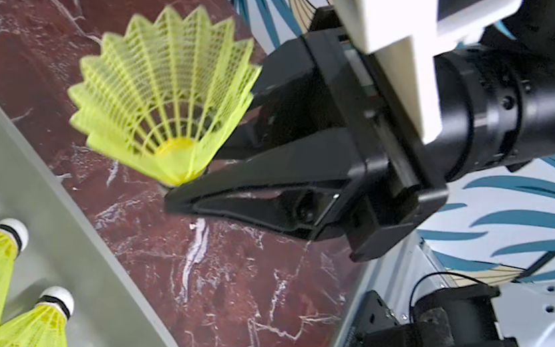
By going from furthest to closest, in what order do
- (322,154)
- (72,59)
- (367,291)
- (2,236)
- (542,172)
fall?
1. (542,172)
2. (367,291)
3. (72,59)
4. (2,236)
5. (322,154)

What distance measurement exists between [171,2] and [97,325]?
1.432 feet

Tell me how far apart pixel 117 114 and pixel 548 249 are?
0.768 metres

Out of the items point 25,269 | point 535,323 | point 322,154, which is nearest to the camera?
point 322,154

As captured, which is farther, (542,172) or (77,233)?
(542,172)

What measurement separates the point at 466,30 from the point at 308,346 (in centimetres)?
40.3

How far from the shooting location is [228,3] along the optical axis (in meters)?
0.720

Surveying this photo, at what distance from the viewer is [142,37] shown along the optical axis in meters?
0.172

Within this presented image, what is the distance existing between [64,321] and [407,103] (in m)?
0.233

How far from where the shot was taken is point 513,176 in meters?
0.765

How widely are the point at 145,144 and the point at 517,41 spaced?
0.171 metres

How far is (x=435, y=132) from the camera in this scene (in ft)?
0.673

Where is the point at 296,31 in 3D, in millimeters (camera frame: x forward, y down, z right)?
(776, -209, 16)

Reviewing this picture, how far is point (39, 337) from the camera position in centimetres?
23.4

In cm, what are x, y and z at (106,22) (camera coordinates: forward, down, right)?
(48.3, -16.0, -19.2)

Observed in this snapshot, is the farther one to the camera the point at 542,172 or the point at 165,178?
the point at 542,172

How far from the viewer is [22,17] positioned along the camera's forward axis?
1.287 ft

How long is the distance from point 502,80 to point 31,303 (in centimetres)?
29.5

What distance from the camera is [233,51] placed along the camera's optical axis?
0.180 metres

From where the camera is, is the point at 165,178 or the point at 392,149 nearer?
the point at 165,178

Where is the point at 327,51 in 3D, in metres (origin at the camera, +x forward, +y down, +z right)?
(0.223, -0.050, 0.018)

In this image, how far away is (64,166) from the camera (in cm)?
35.8

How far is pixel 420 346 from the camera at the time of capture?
0.495 m
